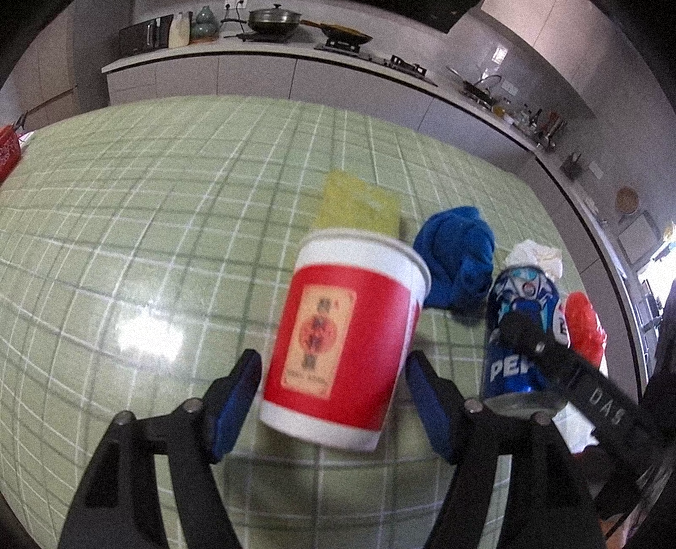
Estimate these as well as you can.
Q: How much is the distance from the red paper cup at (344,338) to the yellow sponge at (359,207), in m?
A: 0.113 m
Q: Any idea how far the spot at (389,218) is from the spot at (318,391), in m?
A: 0.133 m
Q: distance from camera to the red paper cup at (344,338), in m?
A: 0.086 m
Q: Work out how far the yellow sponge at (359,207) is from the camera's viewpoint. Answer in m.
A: 0.171 m
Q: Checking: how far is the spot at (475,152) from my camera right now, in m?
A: 1.303 m
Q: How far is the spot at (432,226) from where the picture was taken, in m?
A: 0.180 m
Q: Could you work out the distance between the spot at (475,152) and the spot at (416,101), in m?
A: 0.537 m
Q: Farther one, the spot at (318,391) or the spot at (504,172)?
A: the spot at (504,172)
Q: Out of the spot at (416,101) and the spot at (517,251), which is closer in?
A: the spot at (517,251)
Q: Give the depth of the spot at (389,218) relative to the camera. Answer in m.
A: 0.174 m
